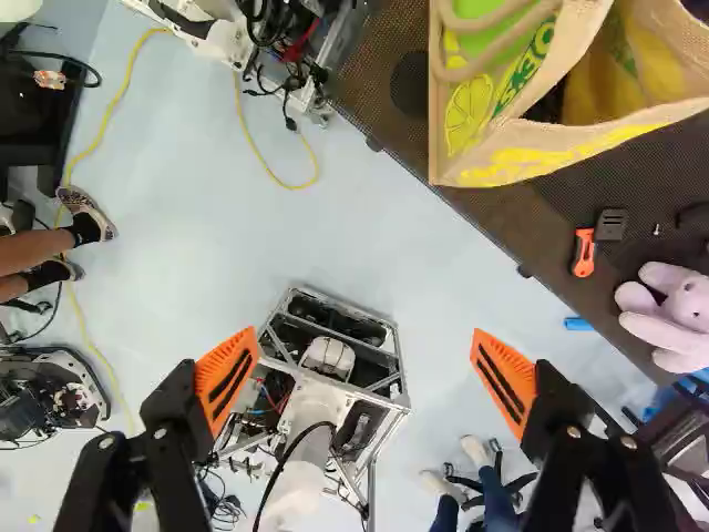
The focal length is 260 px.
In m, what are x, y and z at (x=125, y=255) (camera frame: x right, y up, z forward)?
(-1.153, 0.104, 1.258)

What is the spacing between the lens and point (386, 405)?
82.5 cm

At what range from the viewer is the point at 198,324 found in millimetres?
1405

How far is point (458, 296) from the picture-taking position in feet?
4.291

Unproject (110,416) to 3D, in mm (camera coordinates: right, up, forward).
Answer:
(-1654, -899, 1671)

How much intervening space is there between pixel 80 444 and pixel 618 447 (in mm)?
2924

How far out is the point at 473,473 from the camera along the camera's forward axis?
71.78 inches

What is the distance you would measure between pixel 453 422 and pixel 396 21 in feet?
6.150

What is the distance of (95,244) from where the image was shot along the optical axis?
1240mm

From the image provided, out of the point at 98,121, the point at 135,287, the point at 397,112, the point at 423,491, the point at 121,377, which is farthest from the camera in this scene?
the point at 423,491

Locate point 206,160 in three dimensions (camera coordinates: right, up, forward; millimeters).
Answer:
(-653, 480, 1081)

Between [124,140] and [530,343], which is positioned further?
[530,343]

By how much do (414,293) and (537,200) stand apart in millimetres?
834

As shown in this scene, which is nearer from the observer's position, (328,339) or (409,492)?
(328,339)

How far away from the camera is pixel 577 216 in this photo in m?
0.519

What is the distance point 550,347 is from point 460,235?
0.824 meters

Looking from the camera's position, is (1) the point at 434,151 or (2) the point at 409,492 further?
(2) the point at 409,492

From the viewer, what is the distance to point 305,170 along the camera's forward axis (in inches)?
42.83

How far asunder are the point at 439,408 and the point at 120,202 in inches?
77.18

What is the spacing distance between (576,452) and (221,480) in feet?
8.302

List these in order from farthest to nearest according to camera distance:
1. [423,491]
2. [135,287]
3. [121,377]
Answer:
[423,491], [121,377], [135,287]

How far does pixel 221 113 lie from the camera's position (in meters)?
1.012

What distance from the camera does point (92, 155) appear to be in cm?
108.5
